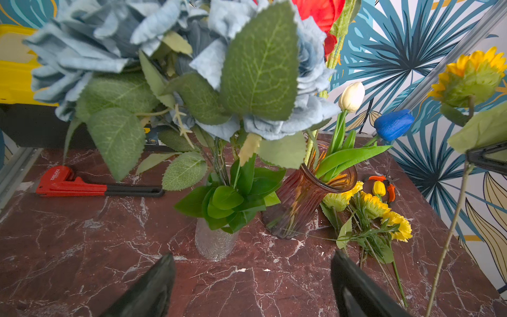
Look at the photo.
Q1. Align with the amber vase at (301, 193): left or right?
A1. Right, as far as I can tell.

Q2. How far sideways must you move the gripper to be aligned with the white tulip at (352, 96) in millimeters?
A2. 157 mm right or so.

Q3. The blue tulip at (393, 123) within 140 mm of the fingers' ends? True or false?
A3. False.

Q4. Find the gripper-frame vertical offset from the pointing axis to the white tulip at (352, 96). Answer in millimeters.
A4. You'd move 43 mm up.

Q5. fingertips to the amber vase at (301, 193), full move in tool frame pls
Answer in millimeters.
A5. Go 84 mm right, 101 mm down and 185 mm forward.

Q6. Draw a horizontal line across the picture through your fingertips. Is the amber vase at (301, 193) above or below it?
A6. In the picture, the amber vase at (301, 193) is above the fingertips.

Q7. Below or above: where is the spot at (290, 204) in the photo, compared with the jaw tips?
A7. In the photo, the spot at (290, 204) is above the jaw tips.

